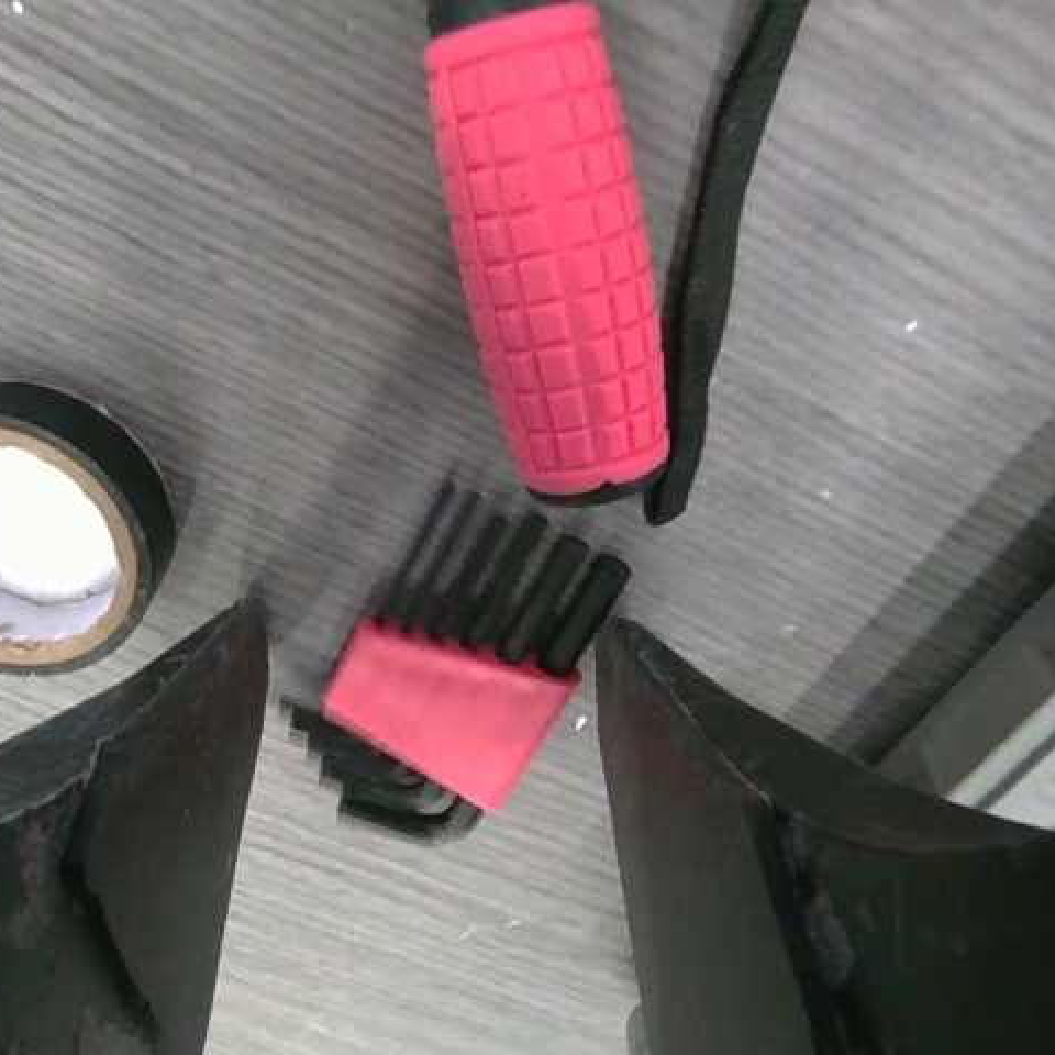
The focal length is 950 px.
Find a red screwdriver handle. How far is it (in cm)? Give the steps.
Pixel: (522, 89)
Edges: (460, 274), (648, 238)
Size in pixels = √((648 - 460)² + (274 - 238)²) = 191 px
Real size ≈ 2.1 cm
Distance = focal length × real size / size in pixels = 950 × 2.1 / 191 = 10.4 cm
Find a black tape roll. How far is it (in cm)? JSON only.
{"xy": [5, 429], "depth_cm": 12.3}
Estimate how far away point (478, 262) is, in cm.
10.7
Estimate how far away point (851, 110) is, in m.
0.12
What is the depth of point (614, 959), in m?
0.19
